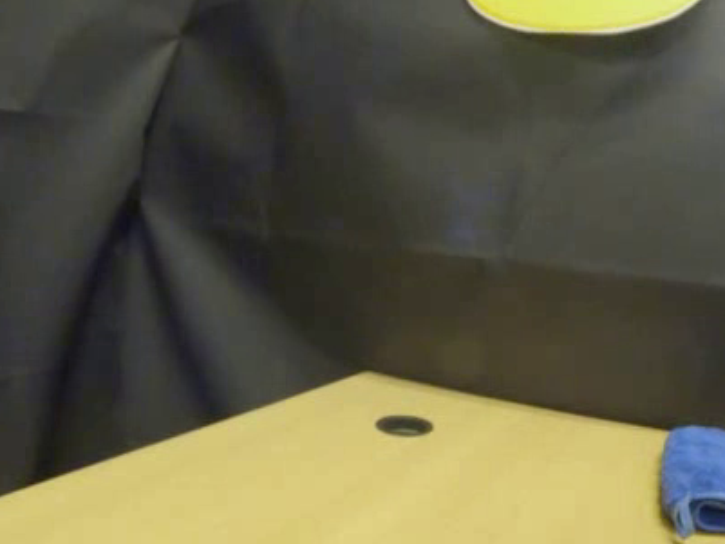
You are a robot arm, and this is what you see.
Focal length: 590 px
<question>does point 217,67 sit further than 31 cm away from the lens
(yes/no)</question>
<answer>Yes.</answer>
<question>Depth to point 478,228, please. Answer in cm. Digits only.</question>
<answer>65.0</answer>
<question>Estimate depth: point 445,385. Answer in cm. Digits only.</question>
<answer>71.6</answer>
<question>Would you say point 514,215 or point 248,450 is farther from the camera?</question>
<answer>point 514,215</answer>
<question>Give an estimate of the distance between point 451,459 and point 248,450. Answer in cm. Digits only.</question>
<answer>18.6</answer>
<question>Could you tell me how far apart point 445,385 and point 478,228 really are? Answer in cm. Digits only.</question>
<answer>23.1</answer>
